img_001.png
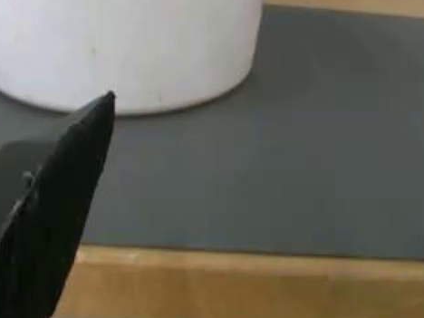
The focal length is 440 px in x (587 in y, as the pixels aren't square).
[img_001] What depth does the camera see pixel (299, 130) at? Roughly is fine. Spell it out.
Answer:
Eleven inches.
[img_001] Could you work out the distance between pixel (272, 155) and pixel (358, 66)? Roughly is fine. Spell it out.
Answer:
Six inches.
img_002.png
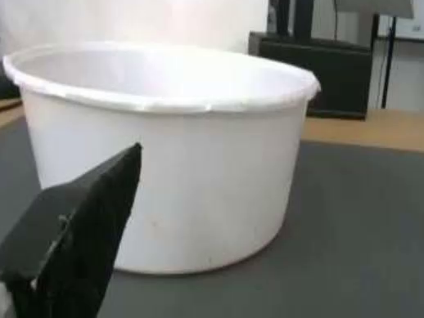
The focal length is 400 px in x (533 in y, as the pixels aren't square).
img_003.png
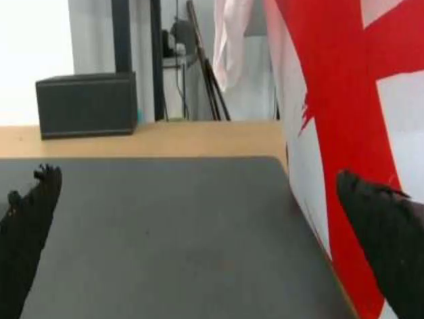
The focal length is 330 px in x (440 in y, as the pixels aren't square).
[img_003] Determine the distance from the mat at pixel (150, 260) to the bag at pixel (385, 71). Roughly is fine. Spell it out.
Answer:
Nine inches.
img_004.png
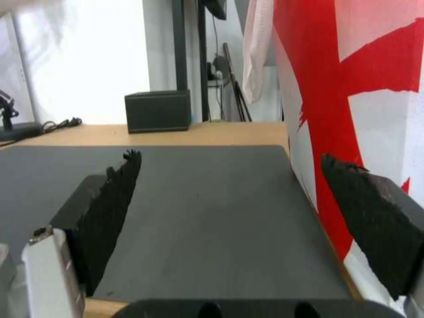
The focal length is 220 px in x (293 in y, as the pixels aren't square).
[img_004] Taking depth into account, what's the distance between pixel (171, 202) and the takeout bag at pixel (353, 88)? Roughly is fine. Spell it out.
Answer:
Eleven inches.
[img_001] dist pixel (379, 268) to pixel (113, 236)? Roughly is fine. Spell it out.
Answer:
Four inches.
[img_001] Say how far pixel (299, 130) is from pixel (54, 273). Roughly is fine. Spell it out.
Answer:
Eight inches.
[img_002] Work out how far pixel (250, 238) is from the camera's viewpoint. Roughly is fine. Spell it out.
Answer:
Eleven inches.
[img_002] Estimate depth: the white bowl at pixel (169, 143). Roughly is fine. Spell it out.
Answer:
Nine inches.
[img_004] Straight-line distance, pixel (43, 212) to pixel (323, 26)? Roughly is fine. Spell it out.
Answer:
Seventeen inches.
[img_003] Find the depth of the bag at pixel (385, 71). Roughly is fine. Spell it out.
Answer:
Seven inches.
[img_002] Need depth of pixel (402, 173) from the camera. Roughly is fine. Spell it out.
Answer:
Eighteen inches.
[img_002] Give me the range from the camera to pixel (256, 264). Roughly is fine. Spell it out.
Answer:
Eleven inches.
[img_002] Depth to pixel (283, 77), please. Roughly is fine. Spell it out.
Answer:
Fourteen inches.
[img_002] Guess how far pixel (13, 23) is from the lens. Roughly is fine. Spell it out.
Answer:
Thirty-three inches.
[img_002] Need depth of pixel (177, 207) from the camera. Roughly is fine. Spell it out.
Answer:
Ten inches.
